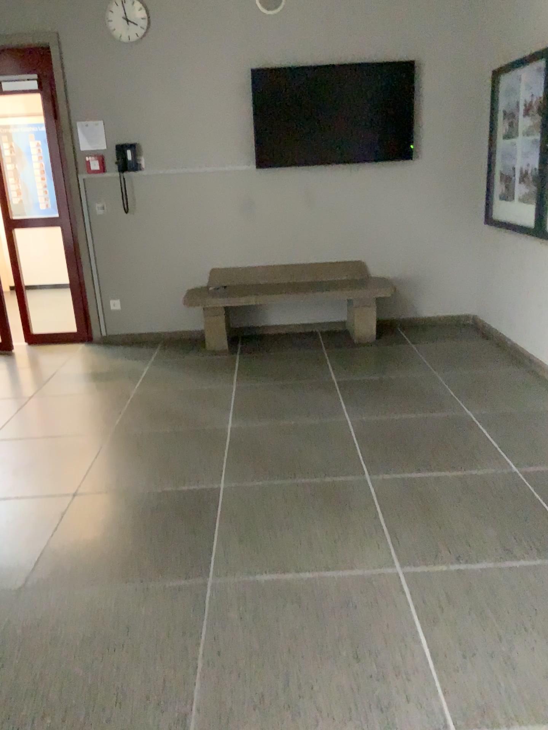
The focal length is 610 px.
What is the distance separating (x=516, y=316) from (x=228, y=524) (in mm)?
2872

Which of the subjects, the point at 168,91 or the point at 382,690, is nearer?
the point at 382,690

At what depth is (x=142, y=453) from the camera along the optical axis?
10.5ft

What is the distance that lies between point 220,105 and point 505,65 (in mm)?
2136

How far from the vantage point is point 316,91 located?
15.5 feet

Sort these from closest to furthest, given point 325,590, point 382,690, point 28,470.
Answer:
point 382,690 → point 325,590 → point 28,470

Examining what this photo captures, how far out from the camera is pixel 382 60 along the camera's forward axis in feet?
15.6

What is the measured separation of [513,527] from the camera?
7.89ft

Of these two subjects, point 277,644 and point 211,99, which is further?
point 211,99

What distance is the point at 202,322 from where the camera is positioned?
16.3 ft

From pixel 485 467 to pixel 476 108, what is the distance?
3.02 meters

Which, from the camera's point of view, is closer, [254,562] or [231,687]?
[231,687]

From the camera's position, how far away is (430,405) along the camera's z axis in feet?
11.9

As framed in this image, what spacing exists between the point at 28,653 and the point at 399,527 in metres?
1.40

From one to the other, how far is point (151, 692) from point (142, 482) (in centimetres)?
127

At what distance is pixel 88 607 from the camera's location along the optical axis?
2.08m

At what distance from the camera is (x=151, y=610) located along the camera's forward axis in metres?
2.05

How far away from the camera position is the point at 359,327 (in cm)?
471

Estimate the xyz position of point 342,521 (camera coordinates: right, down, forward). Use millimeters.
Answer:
(287, 680, 2500)

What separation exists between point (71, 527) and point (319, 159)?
3.49m

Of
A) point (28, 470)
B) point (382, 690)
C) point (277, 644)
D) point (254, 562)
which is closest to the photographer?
point (382, 690)

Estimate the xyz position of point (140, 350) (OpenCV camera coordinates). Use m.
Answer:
(-1.09, -0.05, 4.99)

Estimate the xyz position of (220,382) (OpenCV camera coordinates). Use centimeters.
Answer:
(-37, 17, 418)
